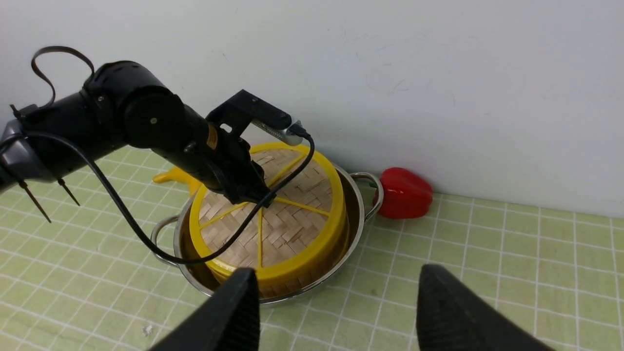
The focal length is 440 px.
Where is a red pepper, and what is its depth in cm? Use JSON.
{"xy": [408, 191], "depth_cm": 66.3}
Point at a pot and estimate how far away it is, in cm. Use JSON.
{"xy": [198, 274], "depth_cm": 60.9}
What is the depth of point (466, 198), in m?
0.71
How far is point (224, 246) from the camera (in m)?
0.58
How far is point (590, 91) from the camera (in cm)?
52.7
